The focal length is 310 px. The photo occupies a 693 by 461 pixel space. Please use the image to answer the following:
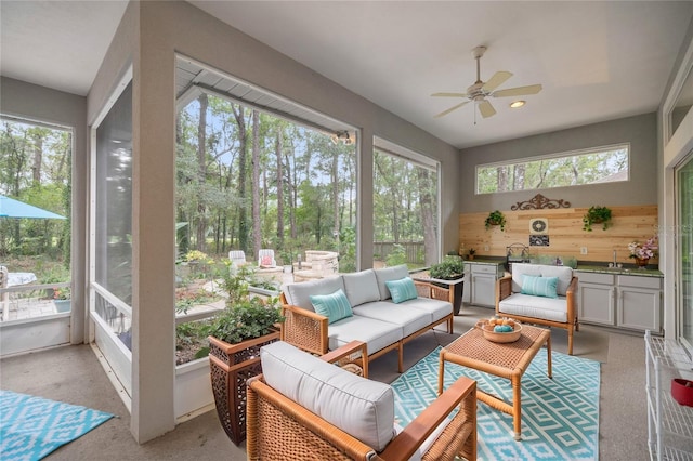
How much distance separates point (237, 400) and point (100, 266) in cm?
273

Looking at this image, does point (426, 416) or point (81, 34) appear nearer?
point (426, 416)

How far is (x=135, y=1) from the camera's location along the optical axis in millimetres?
2133

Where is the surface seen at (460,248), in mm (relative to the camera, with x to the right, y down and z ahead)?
(2347, 367, 6273)

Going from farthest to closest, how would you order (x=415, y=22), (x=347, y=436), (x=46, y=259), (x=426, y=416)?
(x=46, y=259), (x=415, y=22), (x=426, y=416), (x=347, y=436)

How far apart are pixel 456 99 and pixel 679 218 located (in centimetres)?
274

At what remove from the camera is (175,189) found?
7.53 ft

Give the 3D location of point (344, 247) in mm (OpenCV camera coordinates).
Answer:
(-21, 216, 3922)

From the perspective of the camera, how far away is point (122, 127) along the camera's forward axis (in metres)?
2.78

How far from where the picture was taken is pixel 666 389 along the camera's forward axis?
8.73 feet

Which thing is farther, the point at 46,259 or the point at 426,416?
the point at 46,259

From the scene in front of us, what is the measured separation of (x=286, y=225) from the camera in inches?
128

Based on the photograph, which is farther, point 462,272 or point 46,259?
point 462,272

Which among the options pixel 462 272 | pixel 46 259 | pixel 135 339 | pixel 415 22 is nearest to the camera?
pixel 135 339

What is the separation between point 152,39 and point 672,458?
13.7ft

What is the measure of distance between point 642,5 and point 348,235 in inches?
129

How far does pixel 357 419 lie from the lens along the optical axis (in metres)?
1.07

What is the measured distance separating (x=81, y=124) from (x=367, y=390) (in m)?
4.67

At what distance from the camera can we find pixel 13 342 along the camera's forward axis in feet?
11.2

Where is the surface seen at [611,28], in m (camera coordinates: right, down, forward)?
(2.26, -1.72, 2.60)

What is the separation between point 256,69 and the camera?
111 inches

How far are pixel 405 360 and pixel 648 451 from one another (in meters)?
1.82

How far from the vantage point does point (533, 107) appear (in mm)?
4227
